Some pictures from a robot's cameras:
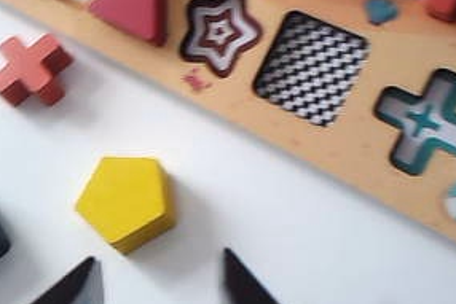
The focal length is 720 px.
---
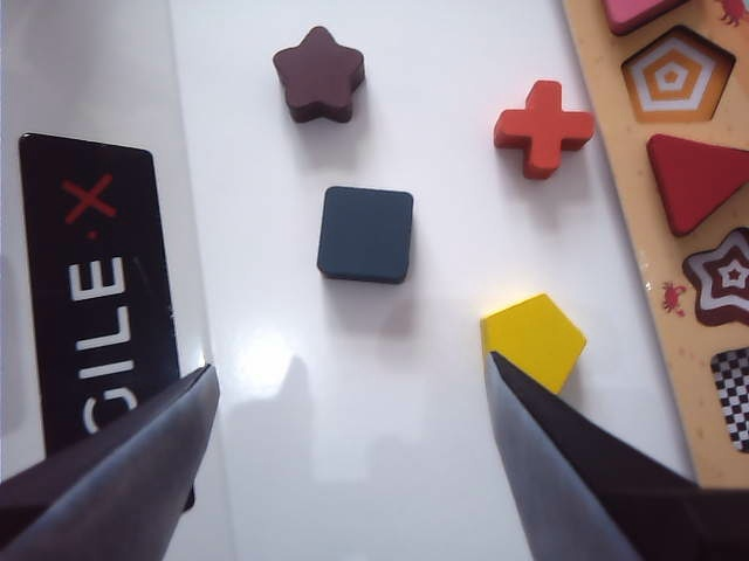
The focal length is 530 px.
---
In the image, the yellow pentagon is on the right.
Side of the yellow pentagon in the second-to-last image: left.
